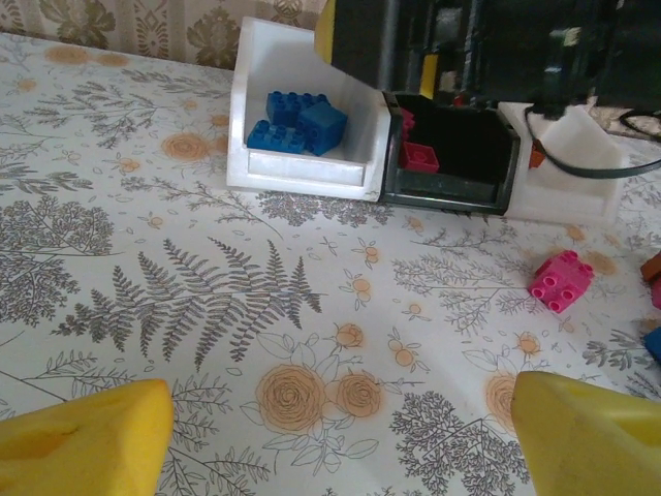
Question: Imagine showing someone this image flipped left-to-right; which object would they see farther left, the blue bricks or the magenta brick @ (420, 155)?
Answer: The magenta brick

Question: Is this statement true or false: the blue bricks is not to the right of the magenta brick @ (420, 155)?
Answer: True

